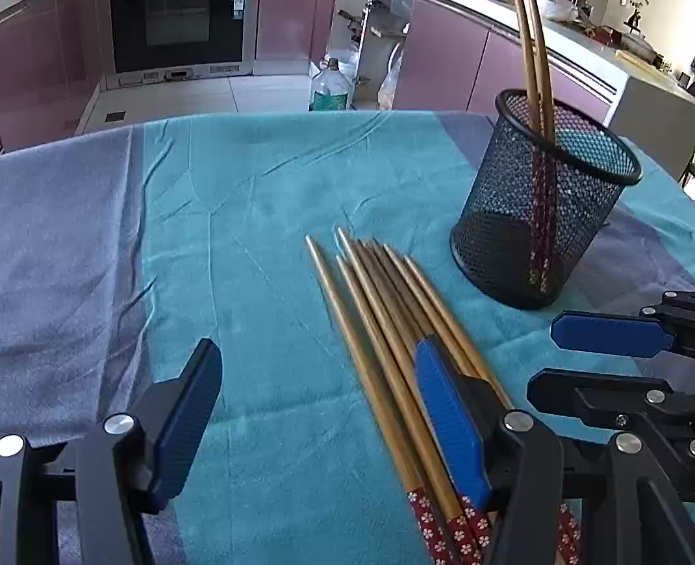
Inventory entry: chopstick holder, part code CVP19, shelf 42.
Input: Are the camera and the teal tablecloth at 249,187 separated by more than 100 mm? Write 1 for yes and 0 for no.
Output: 1
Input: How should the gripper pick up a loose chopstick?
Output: Gently, near its middle
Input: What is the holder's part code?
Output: The holder's part code is CVP19.
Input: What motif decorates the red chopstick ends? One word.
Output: Flowers
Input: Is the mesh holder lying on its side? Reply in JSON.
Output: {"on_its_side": false, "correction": "the mesh holder is standing upright"}
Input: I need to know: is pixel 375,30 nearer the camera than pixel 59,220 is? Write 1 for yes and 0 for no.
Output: 0
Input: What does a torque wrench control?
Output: How tightly a fastener is turned
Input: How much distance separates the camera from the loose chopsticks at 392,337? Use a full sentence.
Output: From where the picture was taken, the loose chopsticks at 392,337 are about 183 mm away.
